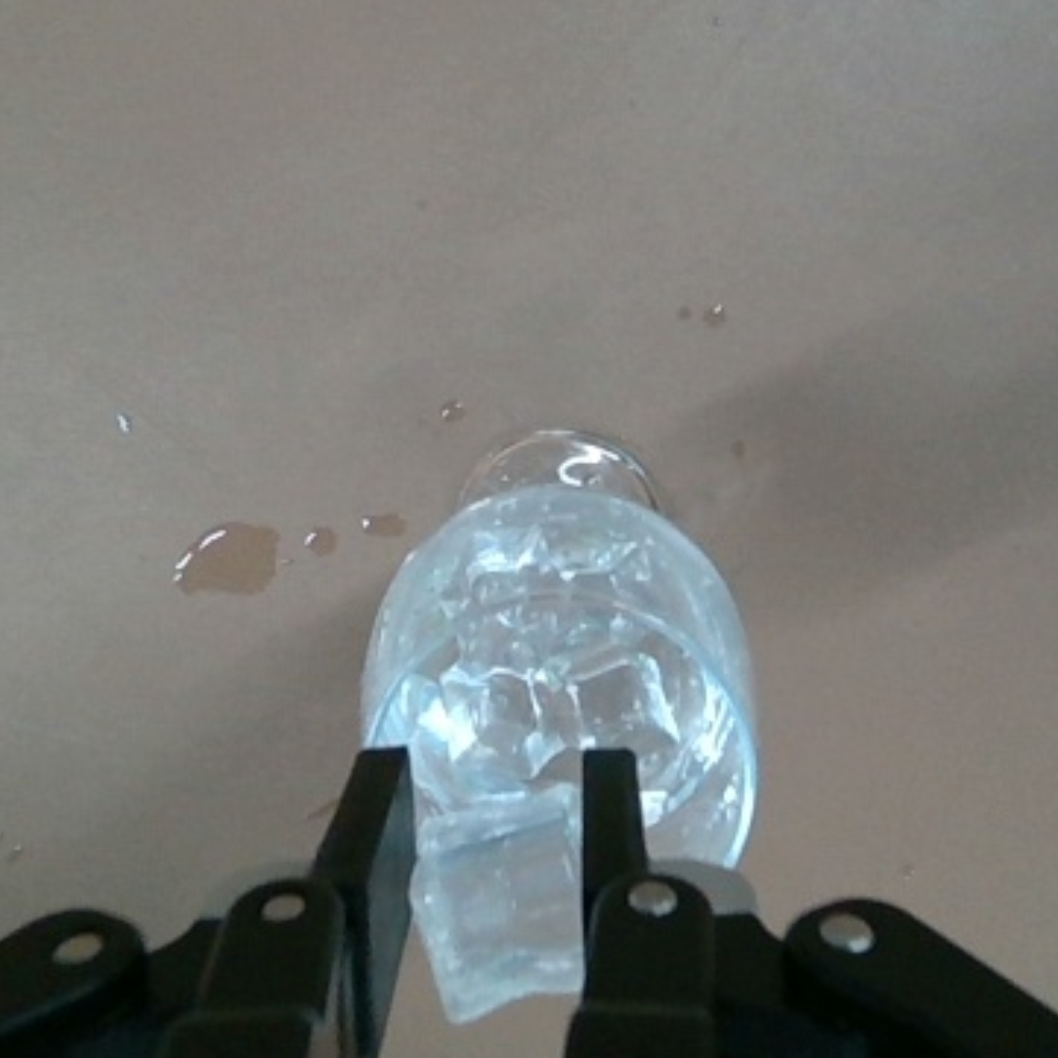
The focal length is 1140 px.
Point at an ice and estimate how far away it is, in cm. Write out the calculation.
Position in the image: (493, 877)
Edge pixels: (495, 802), (499, 1007)
Span in pixels = √((499 − 495)² + (1007 − 802)²) = 205 px
Actual span ≈ 2.9 cm
Depth = focal length × actual span / span in pixels = 1140 × 2.9 / 205 = 16.1 cm
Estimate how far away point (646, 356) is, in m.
0.371
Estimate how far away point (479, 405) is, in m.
0.373
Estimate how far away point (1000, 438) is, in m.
0.374
